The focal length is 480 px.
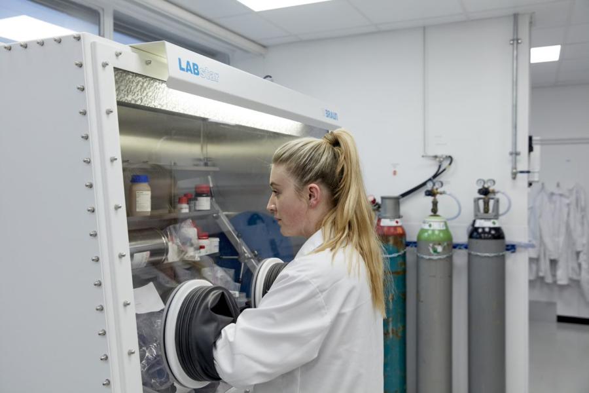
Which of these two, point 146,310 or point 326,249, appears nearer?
point 326,249

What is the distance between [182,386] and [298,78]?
2.73 m

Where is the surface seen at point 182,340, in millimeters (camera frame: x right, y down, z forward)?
(-254, 325, 1087)

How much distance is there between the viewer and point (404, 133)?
3.22m

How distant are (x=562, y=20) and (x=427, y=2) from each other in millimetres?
1023

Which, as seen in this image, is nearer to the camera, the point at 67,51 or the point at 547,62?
the point at 67,51

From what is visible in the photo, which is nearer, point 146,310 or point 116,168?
point 116,168

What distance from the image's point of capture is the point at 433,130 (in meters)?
3.13

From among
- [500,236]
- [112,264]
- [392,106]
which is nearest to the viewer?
[112,264]

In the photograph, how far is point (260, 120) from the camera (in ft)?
5.74

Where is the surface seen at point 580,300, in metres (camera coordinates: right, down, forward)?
(3.00, 1.09, 5.04)

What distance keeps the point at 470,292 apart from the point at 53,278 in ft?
7.87

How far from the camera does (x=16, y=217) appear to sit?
1.09 metres

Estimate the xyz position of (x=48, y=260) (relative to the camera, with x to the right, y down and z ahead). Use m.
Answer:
(-0.54, 0.14, 1.05)

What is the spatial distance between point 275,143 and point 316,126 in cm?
19

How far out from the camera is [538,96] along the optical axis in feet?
17.0

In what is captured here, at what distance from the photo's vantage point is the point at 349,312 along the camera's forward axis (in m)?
1.06

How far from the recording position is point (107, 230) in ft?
3.22

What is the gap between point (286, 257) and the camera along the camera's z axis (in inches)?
85.8

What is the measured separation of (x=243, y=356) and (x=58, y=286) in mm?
430

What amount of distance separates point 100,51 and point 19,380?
77cm

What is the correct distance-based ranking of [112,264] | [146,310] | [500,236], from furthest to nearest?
1. [500,236]
2. [146,310]
3. [112,264]

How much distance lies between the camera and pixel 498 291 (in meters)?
2.75
